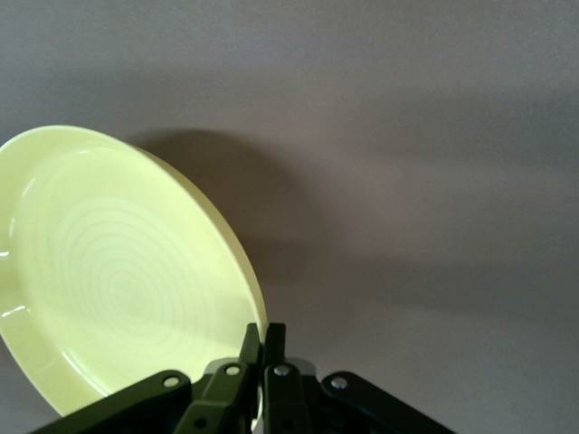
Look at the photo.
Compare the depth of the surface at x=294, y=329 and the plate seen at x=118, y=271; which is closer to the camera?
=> The plate seen at x=118, y=271
